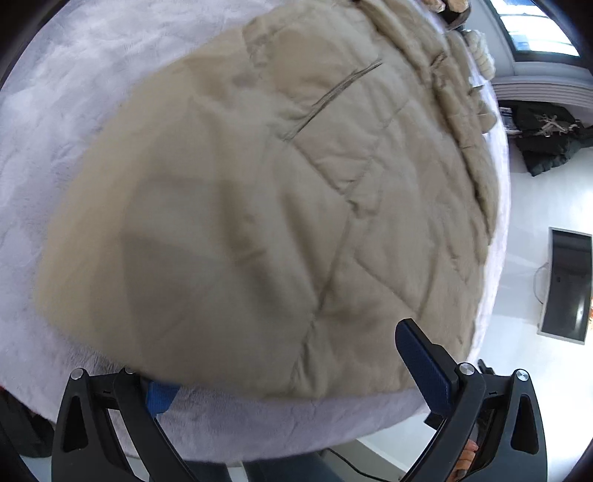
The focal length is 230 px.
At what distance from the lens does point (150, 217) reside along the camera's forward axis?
0.072 m

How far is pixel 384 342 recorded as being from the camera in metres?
0.156

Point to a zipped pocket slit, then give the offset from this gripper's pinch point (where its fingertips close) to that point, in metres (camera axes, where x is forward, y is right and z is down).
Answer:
(334,96), offset (-0.013, 0.023, -0.131)

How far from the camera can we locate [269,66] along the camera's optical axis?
0.094 m

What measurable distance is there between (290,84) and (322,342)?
0.148 metres

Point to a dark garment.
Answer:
[545,137]

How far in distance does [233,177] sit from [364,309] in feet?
0.357

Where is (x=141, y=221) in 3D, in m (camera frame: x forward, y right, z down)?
(0.071, -0.058, -0.012)

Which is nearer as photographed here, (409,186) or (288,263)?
(288,263)

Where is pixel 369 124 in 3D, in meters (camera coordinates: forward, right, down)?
(0.135, 0.049, -0.088)

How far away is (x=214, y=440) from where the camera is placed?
0.327 feet

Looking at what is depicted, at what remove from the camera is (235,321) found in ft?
0.308

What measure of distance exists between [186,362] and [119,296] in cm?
3.9

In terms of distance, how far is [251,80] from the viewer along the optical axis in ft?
0.297

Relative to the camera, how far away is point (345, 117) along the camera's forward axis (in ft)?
0.403

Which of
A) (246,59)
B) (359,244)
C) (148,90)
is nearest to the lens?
(148,90)

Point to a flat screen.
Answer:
[567,286]

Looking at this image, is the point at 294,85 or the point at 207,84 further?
the point at 294,85

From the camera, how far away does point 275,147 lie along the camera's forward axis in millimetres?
100

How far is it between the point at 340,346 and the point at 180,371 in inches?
3.73
